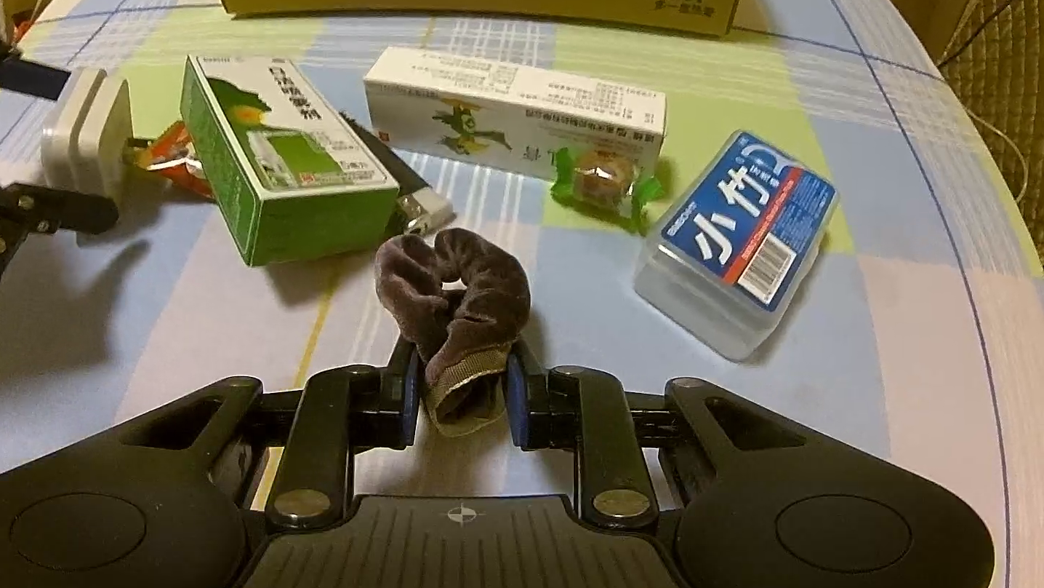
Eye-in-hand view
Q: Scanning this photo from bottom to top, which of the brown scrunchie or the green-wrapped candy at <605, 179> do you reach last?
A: The green-wrapped candy.
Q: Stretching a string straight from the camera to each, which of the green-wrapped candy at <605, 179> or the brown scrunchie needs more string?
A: The green-wrapped candy.
